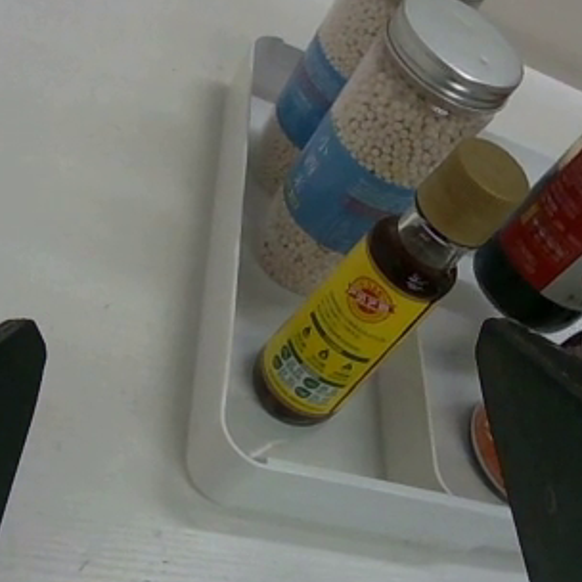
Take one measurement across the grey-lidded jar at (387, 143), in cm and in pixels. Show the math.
True size ≈ 15.6 cm
Opposite edges: (283, 286), (481, 14)
Size in pixels = √((481 - 283)² + (286 - 14)²) = 336 px
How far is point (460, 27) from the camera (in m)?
0.30
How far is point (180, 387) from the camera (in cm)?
32.1
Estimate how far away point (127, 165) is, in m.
0.39
